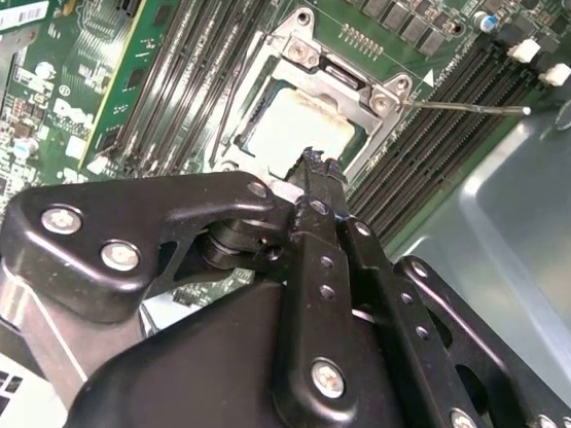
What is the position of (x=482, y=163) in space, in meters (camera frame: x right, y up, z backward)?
(0.105, 0.027, -0.216)

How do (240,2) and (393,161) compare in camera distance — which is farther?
(393,161)

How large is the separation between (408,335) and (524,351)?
10.0 centimetres

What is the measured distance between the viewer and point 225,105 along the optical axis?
0.198 m

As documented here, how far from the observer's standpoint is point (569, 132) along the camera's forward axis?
179 millimetres

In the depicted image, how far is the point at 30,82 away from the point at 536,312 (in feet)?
0.802

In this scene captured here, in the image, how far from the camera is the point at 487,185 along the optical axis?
211mm

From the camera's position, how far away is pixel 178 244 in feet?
0.306

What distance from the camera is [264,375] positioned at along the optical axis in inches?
2.61

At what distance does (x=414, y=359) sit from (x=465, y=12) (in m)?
0.161

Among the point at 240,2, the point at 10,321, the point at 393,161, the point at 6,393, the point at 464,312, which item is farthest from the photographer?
the point at 6,393

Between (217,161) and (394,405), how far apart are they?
6.40 inches

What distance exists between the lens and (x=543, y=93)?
0.194 meters

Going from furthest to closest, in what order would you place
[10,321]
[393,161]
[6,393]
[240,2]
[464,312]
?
[6,393] → [393,161] → [240,2] → [464,312] → [10,321]

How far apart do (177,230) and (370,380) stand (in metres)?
0.050

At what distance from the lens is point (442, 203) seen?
23.0 cm

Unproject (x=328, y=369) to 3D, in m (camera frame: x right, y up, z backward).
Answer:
(0.007, -0.024, -0.065)

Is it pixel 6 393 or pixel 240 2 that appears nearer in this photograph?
pixel 240 2

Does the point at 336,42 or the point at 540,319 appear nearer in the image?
the point at 540,319

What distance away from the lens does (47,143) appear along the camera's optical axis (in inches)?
8.34

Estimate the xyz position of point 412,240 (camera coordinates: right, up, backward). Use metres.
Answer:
(0.075, -0.015, -0.241)

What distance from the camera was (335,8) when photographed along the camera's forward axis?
0.571ft

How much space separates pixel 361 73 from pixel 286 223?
4.08 inches
